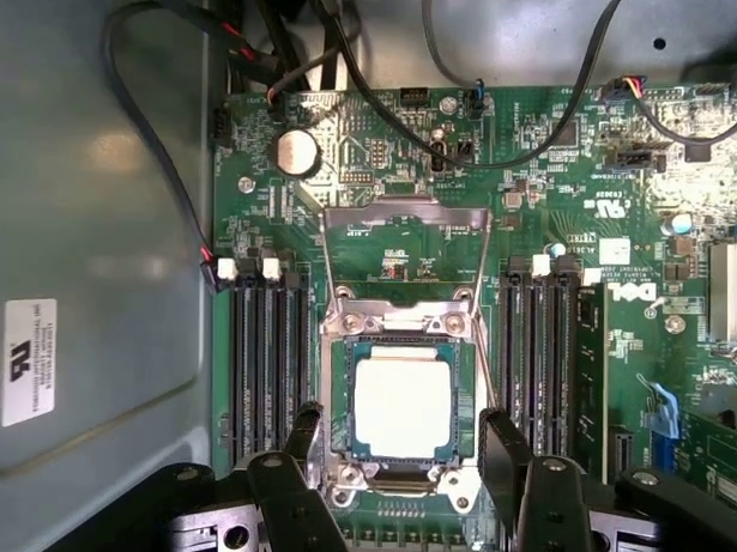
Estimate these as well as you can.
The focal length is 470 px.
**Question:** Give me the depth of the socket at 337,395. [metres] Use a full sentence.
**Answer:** Measured from the camera, the socket at 337,395 is 0.218 metres away.

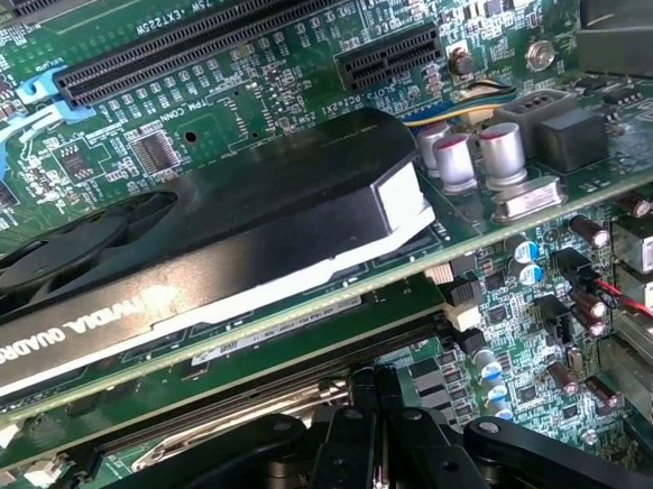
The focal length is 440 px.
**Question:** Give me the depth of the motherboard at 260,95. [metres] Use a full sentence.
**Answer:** Measured from the camera, the motherboard at 260,95 is 0.118 metres away.

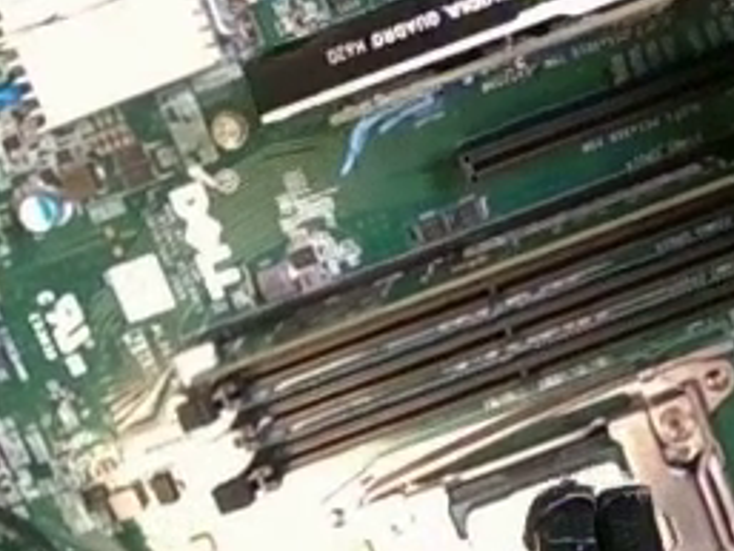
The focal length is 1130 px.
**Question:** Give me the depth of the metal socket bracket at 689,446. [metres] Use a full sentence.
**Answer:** Measured from the camera, the metal socket bracket at 689,446 is 0.253 metres away.

